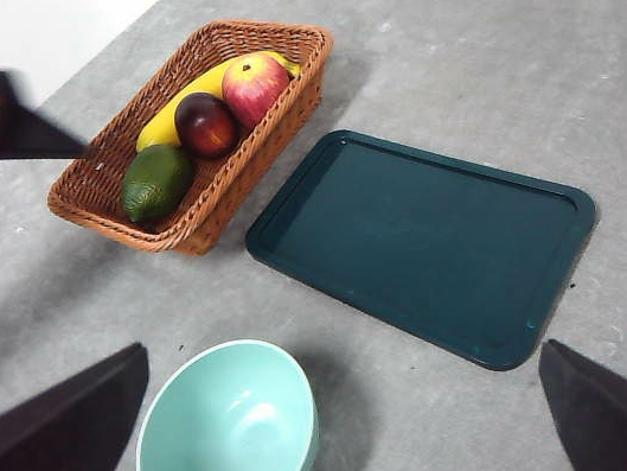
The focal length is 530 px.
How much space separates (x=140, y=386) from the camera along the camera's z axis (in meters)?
0.122

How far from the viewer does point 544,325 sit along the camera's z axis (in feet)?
1.198

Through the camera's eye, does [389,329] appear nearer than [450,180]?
Yes

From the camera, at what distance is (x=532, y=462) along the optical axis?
0.321 m

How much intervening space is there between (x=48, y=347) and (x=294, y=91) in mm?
329

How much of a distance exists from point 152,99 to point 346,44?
23.3 centimetres

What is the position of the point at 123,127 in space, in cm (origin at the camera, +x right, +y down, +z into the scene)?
(-20.0, -11.4, 57.9)

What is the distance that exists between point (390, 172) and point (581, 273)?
0.187 metres

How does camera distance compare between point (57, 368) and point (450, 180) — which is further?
point (57, 368)

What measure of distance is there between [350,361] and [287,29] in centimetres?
36.6

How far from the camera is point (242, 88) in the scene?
1.721ft

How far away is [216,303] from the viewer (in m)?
0.475

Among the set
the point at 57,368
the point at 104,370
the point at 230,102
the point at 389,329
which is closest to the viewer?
the point at 104,370

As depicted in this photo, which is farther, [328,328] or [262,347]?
[328,328]

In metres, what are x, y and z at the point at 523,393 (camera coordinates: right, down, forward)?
(0.137, 0.103, 0.346)

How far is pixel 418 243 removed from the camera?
43.5cm

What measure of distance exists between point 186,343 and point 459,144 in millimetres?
300

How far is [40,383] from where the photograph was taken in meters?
0.487

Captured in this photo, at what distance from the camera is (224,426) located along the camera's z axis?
39.5 cm

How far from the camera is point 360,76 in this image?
591 millimetres

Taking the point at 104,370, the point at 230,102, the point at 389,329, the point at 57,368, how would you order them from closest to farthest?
the point at 104,370 < the point at 389,329 < the point at 57,368 < the point at 230,102

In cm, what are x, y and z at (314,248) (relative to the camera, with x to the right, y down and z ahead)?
(0.1, 1.1, 46.9)

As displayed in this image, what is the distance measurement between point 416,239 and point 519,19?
297 mm
